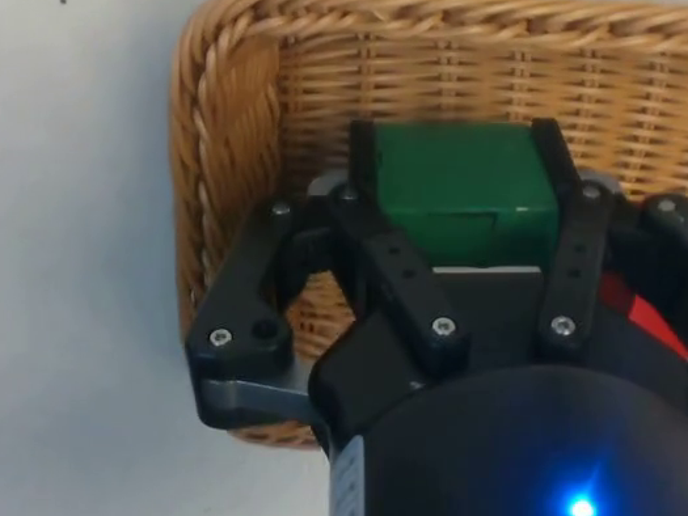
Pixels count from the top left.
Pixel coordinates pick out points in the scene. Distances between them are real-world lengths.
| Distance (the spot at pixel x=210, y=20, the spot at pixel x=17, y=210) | 0.155 metres. |
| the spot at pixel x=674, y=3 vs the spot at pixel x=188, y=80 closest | The spot at pixel x=188, y=80. |
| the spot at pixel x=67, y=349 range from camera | 0.368 metres. |
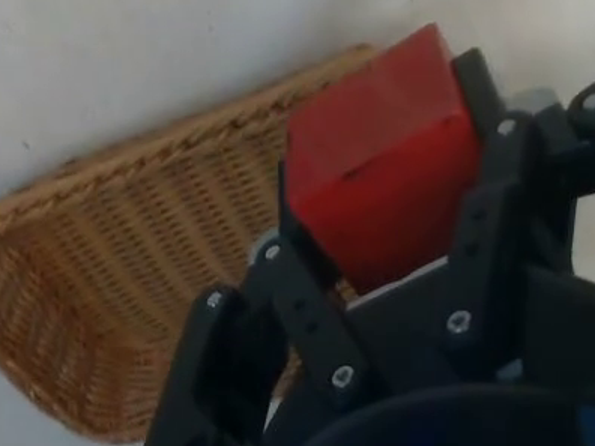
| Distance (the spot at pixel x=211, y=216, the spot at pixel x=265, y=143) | 0.057 metres. |
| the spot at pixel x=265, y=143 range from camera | 0.487 metres. |
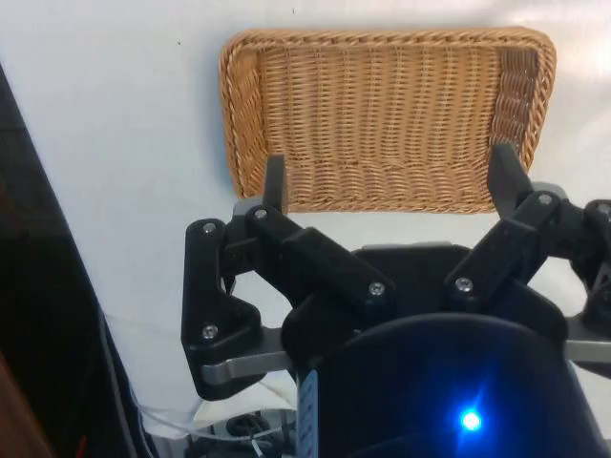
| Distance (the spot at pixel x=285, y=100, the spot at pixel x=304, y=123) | 0.031 metres. |
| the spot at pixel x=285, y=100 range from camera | 0.578 metres. |
